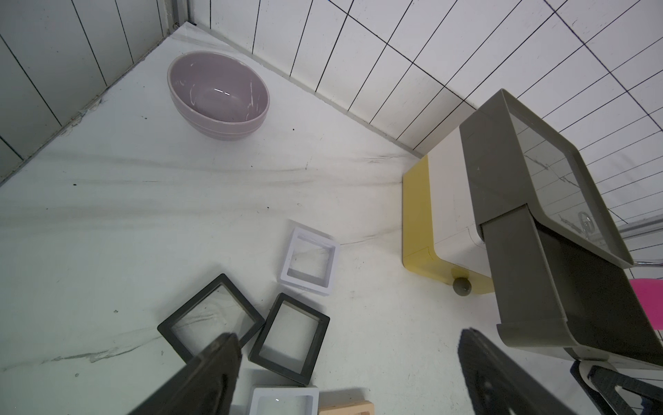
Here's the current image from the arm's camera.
(1) The small round emblem at pixel (585, 219) is to the right of the end effector, true?
Solution: Yes.
(2) Give me the depth of the small round emblem at pixel (585, 219).
Solution: 11.5 in.
